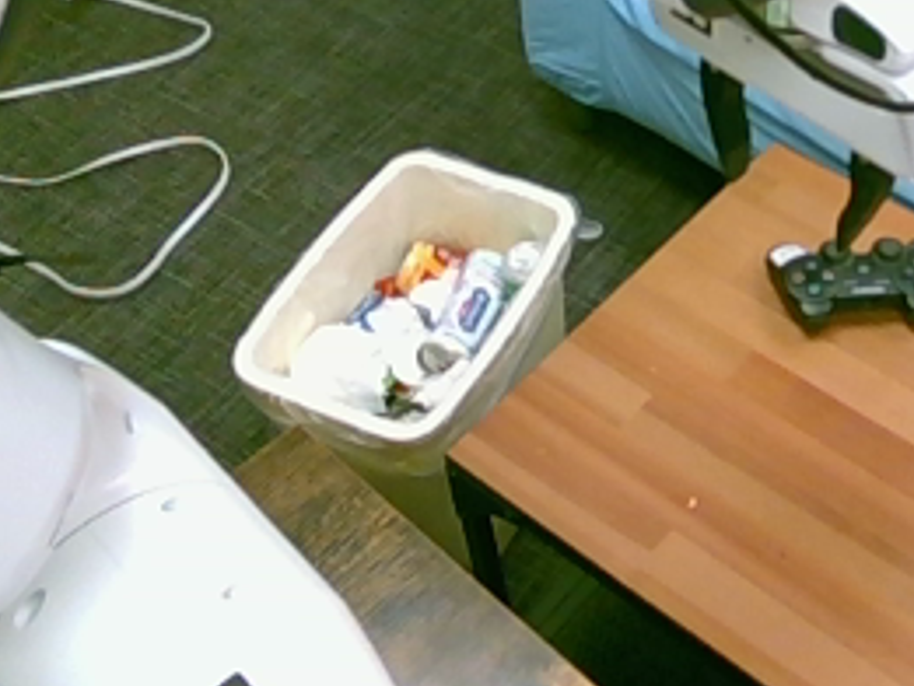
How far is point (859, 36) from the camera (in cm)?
65.2
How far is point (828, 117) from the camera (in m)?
0.727
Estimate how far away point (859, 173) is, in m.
0.746
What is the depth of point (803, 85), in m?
0.728
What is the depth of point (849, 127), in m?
0.719
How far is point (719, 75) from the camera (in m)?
0.790
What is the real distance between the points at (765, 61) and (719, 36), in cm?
3.4
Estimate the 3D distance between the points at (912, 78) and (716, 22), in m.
0.139
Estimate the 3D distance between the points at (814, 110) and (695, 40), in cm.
8.8
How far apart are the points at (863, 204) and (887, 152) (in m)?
0.065
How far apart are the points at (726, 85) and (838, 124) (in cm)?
9.2
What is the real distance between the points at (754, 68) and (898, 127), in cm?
9.8
